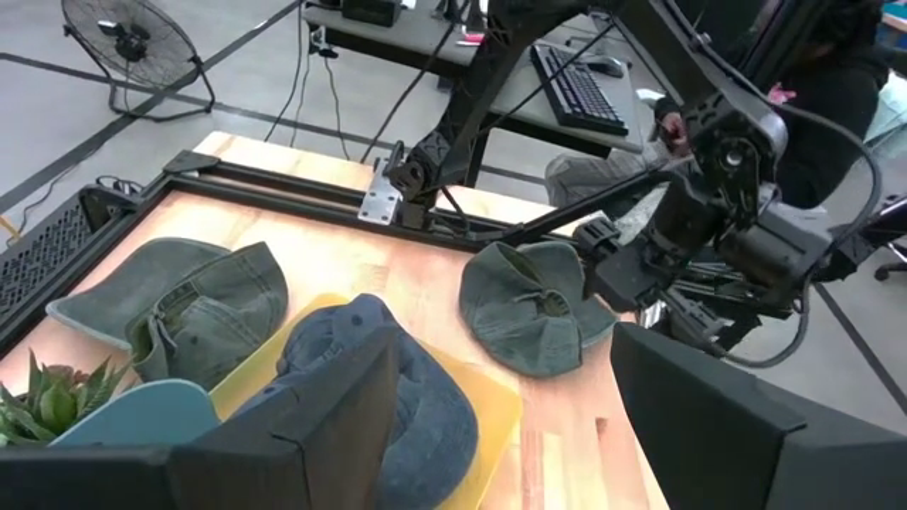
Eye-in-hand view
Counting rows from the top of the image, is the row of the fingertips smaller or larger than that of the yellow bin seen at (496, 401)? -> smaller
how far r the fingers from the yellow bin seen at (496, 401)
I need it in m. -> 0.391 m
